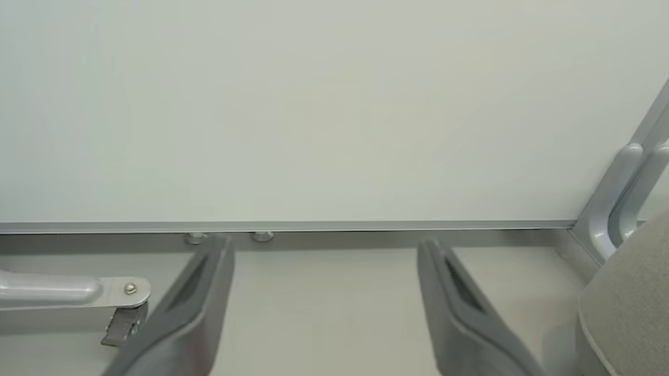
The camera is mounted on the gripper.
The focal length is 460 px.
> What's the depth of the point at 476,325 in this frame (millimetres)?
79 mm
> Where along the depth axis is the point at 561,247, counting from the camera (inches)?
33.8 in
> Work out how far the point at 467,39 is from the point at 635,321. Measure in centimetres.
36.8 cm
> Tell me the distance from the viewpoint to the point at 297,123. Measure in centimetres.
58.6 cm
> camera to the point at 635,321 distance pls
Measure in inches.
19.0 in
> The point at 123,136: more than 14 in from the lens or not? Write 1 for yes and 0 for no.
1
